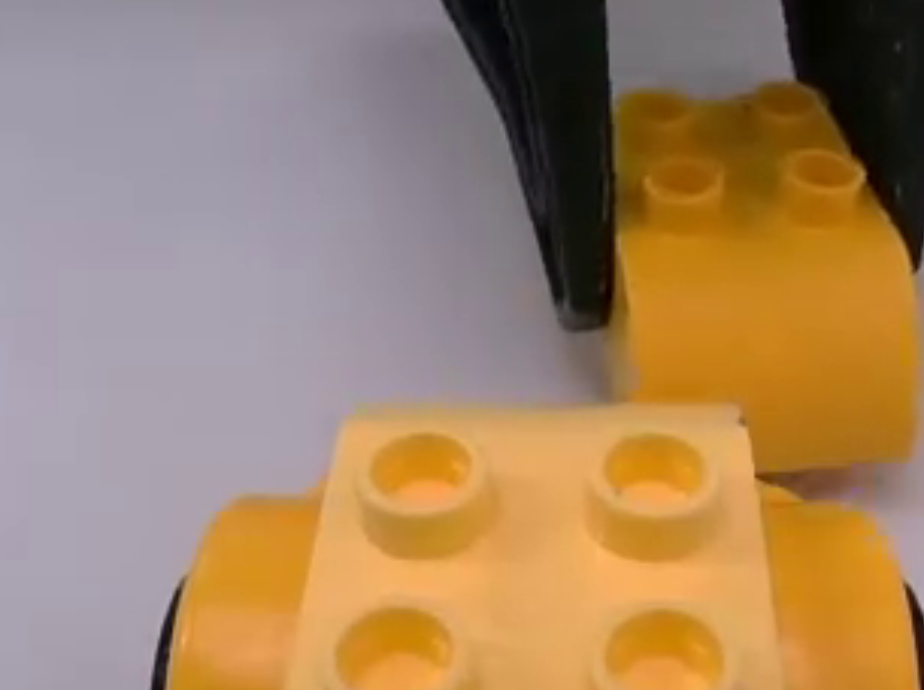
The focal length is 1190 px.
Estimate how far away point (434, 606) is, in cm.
7.5
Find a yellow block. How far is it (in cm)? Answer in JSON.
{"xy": [764, 298], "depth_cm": 13.2}
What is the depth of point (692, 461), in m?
0.087
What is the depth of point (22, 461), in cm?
14.5
